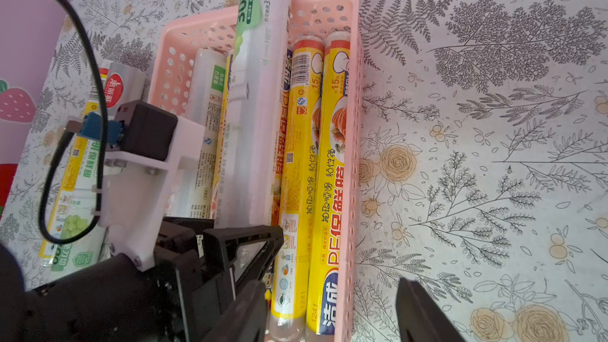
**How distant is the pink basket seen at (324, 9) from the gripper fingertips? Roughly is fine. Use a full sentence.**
The pink basket seen at (324, 9) lies roughly 26 cm from the fingertips.

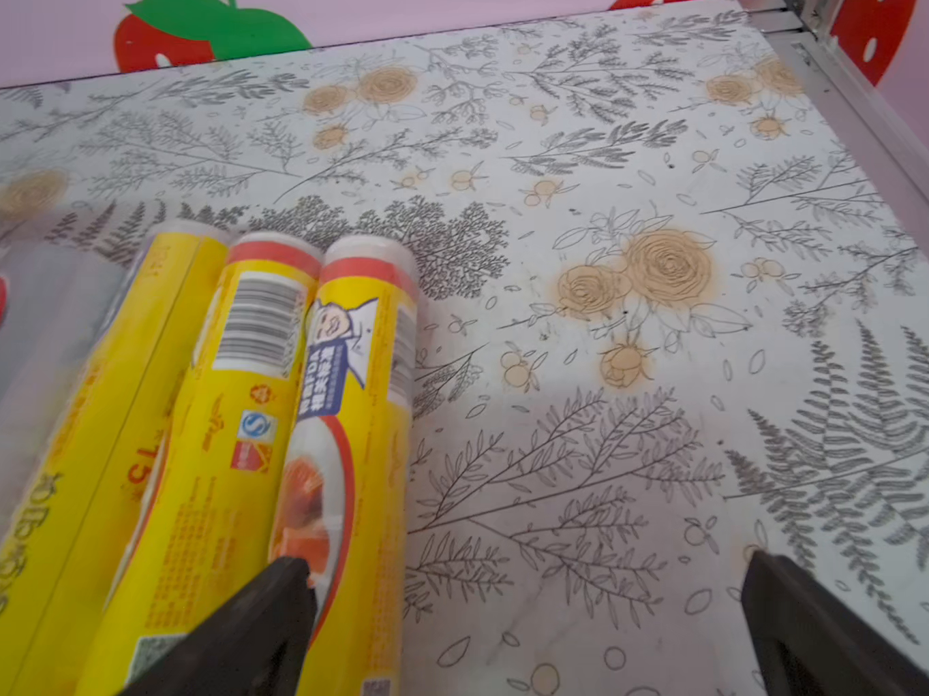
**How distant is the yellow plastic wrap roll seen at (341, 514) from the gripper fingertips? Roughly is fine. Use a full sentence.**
The yellow plastic wrap roll seen at (341, 514) lies roughly 7 cm from the fingertips.

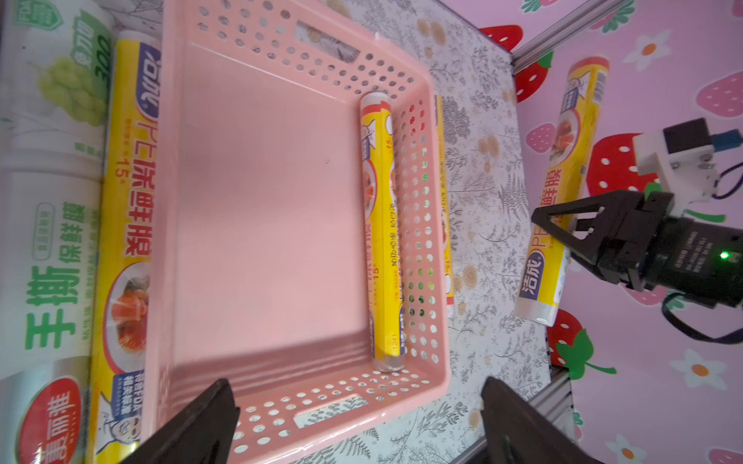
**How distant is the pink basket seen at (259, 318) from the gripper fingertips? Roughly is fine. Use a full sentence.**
The pink basket seen at (259, 318) lies roughly 19 cm from the fingertips.

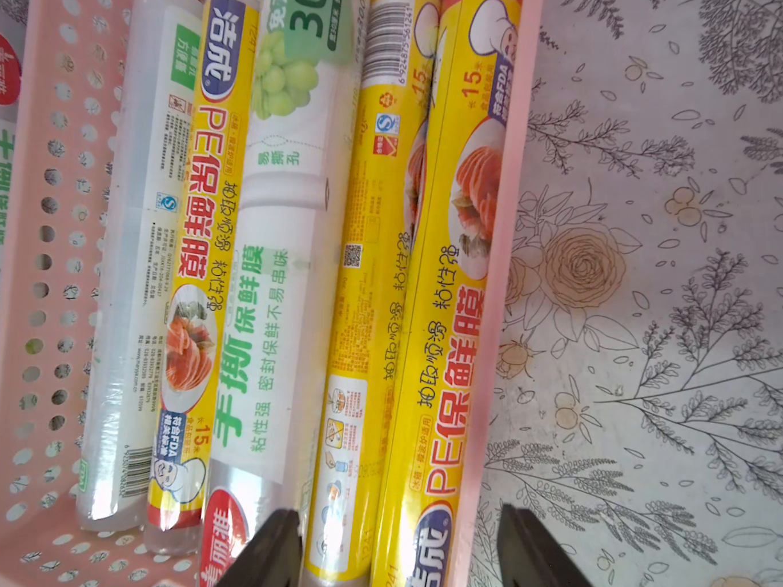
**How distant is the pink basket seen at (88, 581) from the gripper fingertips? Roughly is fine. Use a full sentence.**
The pink basket seen at (88, 581) lies roughly 21 cm from the fingertips.

